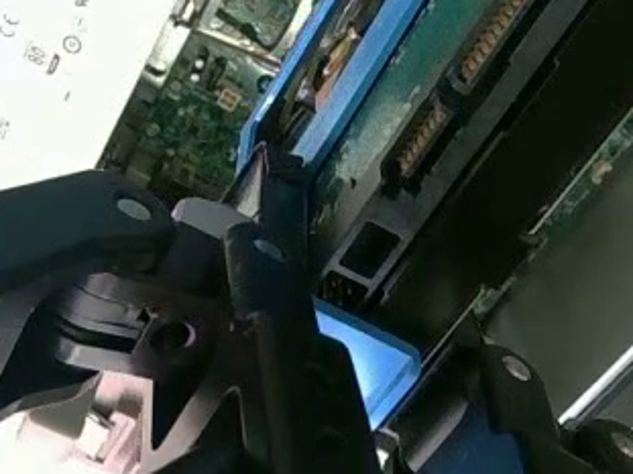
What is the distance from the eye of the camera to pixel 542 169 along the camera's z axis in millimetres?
123

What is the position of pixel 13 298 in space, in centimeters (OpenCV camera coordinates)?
(-3.4, 0.7, 9.0)

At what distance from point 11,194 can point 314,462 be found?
0.168 feet

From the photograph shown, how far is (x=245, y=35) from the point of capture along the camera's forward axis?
43.1cm

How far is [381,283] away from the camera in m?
0.130

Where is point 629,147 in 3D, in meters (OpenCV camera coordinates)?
(0.178, -0.051, 0.466)

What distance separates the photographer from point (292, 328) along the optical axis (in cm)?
9.7

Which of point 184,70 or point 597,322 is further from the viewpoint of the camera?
point 184,70

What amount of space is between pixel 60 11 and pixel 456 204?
21.3 centimetres

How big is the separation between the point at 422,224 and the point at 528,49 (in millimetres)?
30

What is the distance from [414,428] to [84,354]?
54 millimetres

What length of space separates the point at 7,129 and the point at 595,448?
26.1 centimetres

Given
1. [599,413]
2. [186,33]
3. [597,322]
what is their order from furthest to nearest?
1. [186,33]
2. [597,322]
3. [599,413]

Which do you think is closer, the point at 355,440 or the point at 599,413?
the point at 355,440

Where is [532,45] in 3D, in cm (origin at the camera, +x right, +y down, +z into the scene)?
(3.0, -2.7, 11.6)

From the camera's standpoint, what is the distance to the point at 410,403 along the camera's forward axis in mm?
131

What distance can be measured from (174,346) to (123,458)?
0.524 m

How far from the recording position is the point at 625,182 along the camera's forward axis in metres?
0.451

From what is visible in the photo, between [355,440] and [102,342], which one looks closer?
[355,440]

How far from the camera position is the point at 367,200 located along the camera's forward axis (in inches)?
4.89

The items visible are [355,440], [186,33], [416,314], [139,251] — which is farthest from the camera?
[186,33]

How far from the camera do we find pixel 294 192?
0.144 metres

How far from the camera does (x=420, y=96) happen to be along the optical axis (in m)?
0.124
